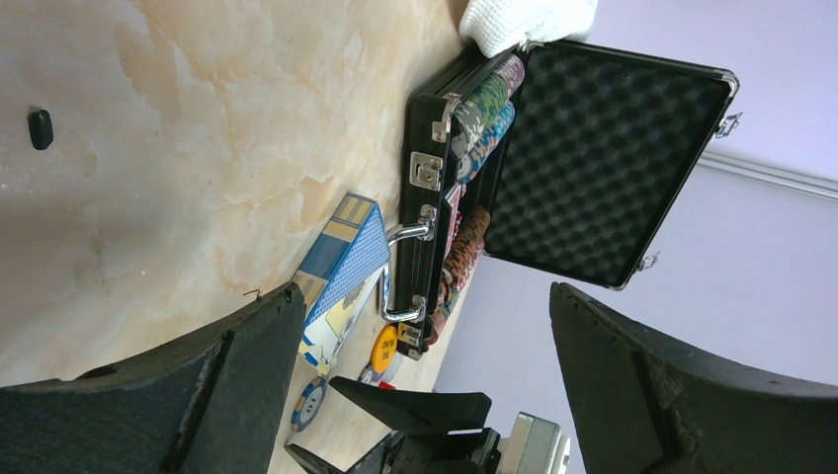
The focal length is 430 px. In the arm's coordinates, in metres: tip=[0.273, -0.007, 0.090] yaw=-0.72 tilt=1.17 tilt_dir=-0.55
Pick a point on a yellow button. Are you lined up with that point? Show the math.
Yellow button: at (385, 343)
Where the gripper would land if lowered vertically: (235, 230)
Gap right in the image ≈ 0.127 m
Gap up in the image ≈ -0.248 m
Image right, in the arm's axes = (cos(yaw), sin(yaw)) = (cos(-0.72), sin(-0.72)) = (0.752, -0.659)
Image up, in the arm's axes = (-sin(yaw), cos(yaw)) = (0.659, 0.752)
Move = gap right · image right + gap up · image up = 0.127 · (0.752, -0.659) + (-0.248) · (0.659, 0.752) = (-0.068, -0.270) m
Goal = tip + move = (0.273, -0.007) + (-0.068, -0.270) = (0.205, -0.277) m
Length of the move = √((-0.068)² + (-0.270)²) = 0.278 m
Lined up (within 0.02 m)? 0.278 ≥ 0.02, so no
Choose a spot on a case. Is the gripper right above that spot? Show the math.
Case: at (577, 183)
Where the gripper would land if lowered vertically: (235, 230)
Gap right in the image ≈ 0.384 m
Gap up in the image ≈ -0.177 m, after correcting for the viewing angle (in raw pixels, the point is above the landing spot)
Image right, in the arm's axes = (cos(yaw), sin(yaw)) = (cos(-0.72), sin(-0.72)) = (0.752, -0.659)
Image up, in the arm's axes = (-sin(yaw), cos(yaw)) = (0.659, 0.752)
Move = gap right · image right + gap up · image up = 0.384 · (0.752, -0.659) + (-0.177) · (0.659, 0.752) = (0.172, -0.386) m
Goal = tip + move = (0.273, -0.007) + (0.172, -0.386) = (0.445, -0.393) m
Length of the move = √(0.172² + (-0.386)²) = 0.423 m
Lined up (within 0.02 m)? 0.423 ≥ 0.02, so no
